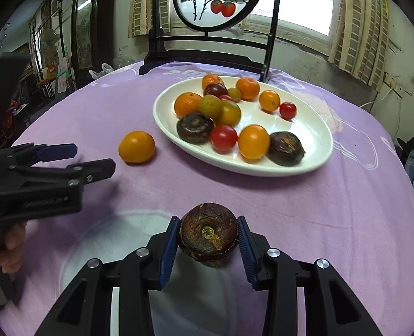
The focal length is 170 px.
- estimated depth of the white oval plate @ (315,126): 227 millimeters.
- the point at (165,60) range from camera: 452 millimeters.
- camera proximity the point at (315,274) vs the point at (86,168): The point at (315,274).
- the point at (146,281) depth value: 61 millimeters.
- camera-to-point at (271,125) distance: 242 millimeters.
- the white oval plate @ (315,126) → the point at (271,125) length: 76 millimeters.
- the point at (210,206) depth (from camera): 113 millimeters.
